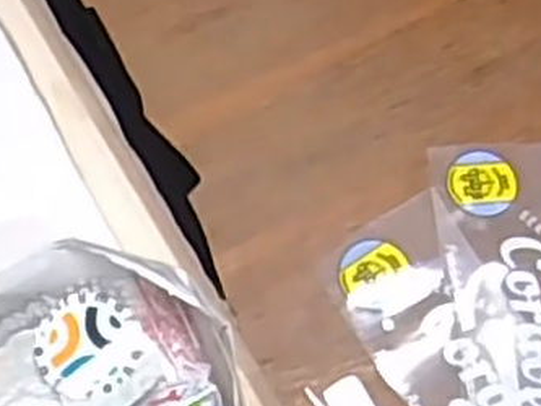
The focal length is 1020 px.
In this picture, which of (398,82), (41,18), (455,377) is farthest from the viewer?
(398,82)

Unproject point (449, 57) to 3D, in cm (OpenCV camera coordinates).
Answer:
(14.3, -11.7, 81.2)

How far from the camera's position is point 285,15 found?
0.817 meters

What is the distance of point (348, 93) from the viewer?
2.623 feet

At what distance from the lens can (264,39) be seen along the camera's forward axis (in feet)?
2.657

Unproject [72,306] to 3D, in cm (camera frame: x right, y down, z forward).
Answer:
(-10.5, 5.4, 53.8)

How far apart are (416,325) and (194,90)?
0.808ft

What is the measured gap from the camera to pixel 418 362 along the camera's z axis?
2.397ft

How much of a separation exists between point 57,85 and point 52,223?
0.281ft

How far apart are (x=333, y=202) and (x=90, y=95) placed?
0.234m

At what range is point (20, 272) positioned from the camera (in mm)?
518

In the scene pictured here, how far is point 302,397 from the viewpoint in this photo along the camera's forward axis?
2.364 feet

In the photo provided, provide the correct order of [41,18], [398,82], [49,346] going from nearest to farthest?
[49,346] → [41,18] → [398,82]

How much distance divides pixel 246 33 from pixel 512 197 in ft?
0.803

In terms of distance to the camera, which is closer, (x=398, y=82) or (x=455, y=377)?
(x=455, y=377)

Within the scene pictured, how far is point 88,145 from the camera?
587 millimetres

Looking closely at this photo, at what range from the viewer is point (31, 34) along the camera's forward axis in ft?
2.010

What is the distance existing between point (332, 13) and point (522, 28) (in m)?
0.153

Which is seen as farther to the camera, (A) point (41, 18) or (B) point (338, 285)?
(B) point (338, 285)

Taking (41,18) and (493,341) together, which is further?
(493,341)

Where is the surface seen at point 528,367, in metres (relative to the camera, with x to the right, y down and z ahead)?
(0.185, 0.118, 0.736)

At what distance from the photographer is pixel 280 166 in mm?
776

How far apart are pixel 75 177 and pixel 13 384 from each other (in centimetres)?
12.2
